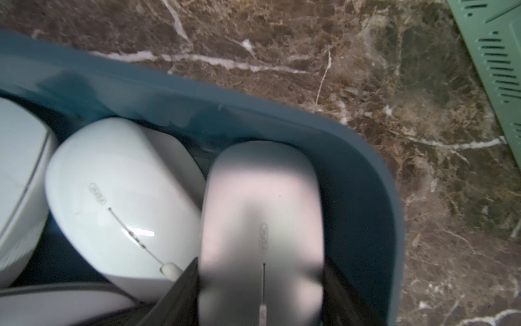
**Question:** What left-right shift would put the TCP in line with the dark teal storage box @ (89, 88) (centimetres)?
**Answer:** It comes to 6.5 centimetres left.

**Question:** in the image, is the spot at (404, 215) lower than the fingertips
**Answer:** No.

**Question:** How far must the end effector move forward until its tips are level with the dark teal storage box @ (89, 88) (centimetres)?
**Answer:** Roughly 1.1 centimetres ahead of the tips.

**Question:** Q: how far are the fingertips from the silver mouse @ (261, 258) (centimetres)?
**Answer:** The silver mouse @ (261, 258) is 1.8 centimetres away.

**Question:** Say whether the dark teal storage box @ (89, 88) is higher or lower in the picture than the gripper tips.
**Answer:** In the picture, the dark teal storage box @ (89, 88) appears higher than the gripper tips.

